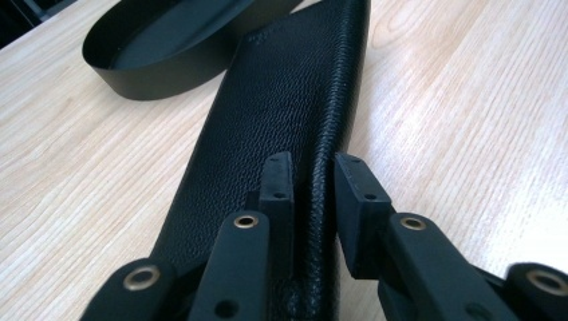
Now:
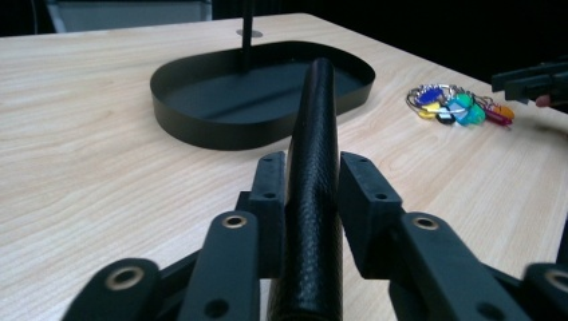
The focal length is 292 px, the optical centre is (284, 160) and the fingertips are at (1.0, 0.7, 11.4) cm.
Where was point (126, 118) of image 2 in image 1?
[85, 99]
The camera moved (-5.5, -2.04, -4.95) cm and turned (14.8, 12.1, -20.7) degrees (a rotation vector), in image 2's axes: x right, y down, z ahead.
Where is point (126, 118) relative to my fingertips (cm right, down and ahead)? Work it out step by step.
Match in image 1: (85, 99)
Lens distortion: small
Corrected for the turn = (85, 99) rotated by (-14.8, -12.1, 20.7) degrees = (22, 84)
Shift in x = 22 - 126 = -104 px
Pixels from centre = 22 - 284 = -262 px
Depth = (focal length * move right - pixels from centre * move ahead) / shift = (292 * (-5.5) - (-262) * (-4.95)) / (-104) = (-1606 - 1296.9) / (-104) = -2902.9 / (-104) = 27.9 cm
Right of the camera: about -15.2 cm
Down from the camera: about -4.1 cm
Offset = (right, down, depth) - fingertips = (-15.2, -4.1, 27.9) - (1.0, 0.7, 11.4) = (-16.2, -4.8, 16.5) cm
Between the fingers? no
